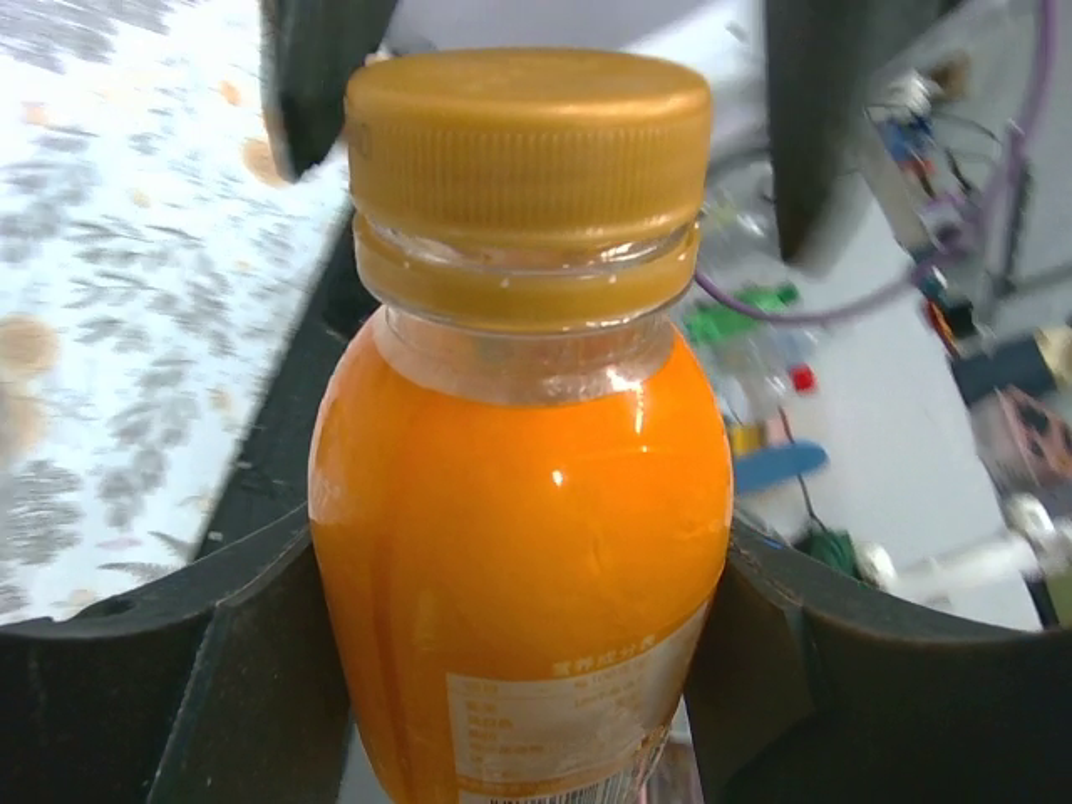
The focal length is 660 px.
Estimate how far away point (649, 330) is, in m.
0.082
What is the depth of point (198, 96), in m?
0.443
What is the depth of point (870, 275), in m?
2.206
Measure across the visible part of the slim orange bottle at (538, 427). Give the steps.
Physical size: about 5.7 cm
Opposite edges: (317, 427), (722, 427)
Apparent size = 722 - 317 = 405 px
